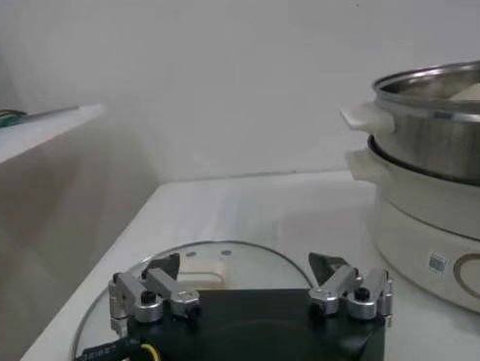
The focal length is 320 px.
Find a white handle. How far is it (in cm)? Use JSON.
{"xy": [369, 120], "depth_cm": 35.0}
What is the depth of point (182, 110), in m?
0.71
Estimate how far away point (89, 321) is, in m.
0.40
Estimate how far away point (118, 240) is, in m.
0.57
